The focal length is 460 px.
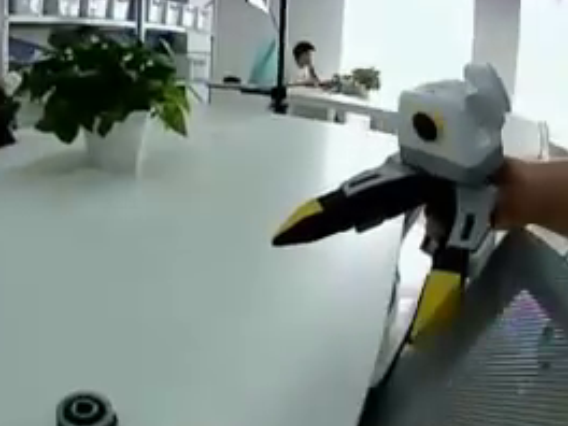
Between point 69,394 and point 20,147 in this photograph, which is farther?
point 20,147

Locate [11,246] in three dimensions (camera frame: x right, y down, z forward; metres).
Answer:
(-0.366, 0.041, 0.537)

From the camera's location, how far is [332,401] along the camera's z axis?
0.362m

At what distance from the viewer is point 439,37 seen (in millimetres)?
4588

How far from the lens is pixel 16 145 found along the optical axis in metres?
1.089

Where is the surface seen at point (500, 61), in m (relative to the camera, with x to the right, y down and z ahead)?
(2.427, -1.639, 4.376)

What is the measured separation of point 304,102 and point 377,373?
2.873 meters

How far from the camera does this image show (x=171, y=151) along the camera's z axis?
1107 millimetres

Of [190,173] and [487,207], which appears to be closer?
[487,207]

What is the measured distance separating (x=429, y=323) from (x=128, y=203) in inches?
23.28

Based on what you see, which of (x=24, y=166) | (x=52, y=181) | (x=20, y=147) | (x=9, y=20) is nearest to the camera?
(x=52, y=181)

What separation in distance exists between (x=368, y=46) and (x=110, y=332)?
5.022 m

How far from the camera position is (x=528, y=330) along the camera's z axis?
269mm

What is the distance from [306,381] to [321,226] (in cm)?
14.3

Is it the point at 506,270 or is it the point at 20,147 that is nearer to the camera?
the point at 506,270

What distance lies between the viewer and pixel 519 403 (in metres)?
0.235

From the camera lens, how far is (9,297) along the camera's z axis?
422 mm

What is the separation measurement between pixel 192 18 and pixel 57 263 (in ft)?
13.433

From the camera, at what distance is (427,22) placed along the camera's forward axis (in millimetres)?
4602

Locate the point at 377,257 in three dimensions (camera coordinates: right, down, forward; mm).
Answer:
(137, 61, 651)

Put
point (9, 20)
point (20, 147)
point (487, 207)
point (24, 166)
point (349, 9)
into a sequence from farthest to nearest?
point (349, 9)
point (9, 20)
point (20, 147)
point (24, 166)
point (487, 207)

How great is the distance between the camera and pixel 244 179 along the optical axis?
0.940 meters

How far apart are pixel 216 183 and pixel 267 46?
1.487 metres
